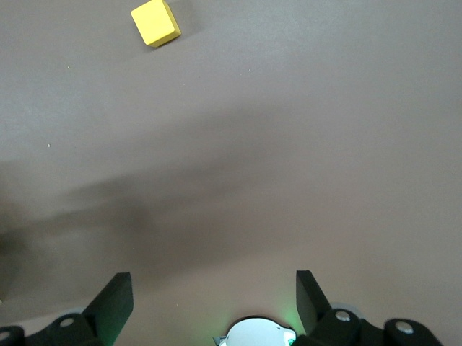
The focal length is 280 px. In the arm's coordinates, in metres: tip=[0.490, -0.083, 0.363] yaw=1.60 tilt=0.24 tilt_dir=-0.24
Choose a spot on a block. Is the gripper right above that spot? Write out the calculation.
Block: pixel (154, 19)
Spot straight below the gripper: (237, 139)
Gap right in the picture: about -0.118 m
Gap up in the picture: about 0.190 m
Picture right, in the arm's axes = (cos(yaw), sin(yaw)) = (cos(1.60), sin(1.60)) = (-0.029, 1.000)
Picture up, in the arm's axes = (-sin(yaw), cos(yaw)) = (-1.000, -0.029)
Move = gap right * picture right + gap up * picture up = -0.118 * (-0.029, 1.000) + 0.190 * (-1.000, -0.029) = (-0.187, -0.124) m
New position = tip + move = (0.490, -0.083) + (-0.187, -0.124) = (0.303, -0.207) m
Distance to move = sqrt((-0.187)^2 + (-0.124)^2) = 0.224 m
Lined up (within 0.02 m)? 0.224 >= 0.02, so no
